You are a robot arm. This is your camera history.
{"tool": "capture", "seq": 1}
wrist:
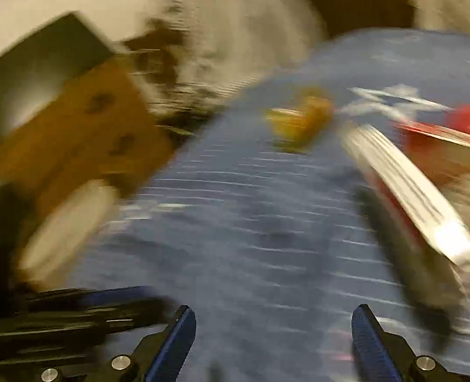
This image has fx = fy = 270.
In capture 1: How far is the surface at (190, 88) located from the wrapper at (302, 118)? 96.9 cm
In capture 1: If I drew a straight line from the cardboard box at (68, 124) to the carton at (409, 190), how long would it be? 91.6 cm
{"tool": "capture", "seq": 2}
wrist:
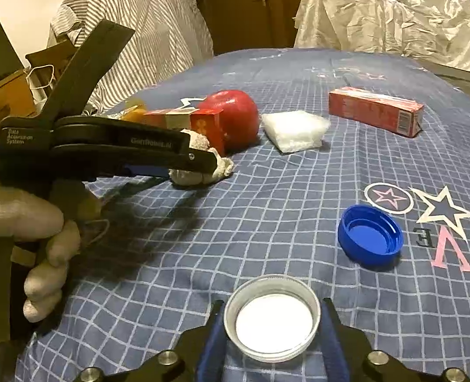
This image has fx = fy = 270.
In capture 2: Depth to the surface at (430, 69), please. 69.5 cm
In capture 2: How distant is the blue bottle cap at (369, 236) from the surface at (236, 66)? 74.3 cm
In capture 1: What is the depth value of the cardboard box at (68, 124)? 73.8 cm
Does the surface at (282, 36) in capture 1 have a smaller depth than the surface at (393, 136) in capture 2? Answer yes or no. no
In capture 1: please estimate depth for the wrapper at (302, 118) 30.7 cm
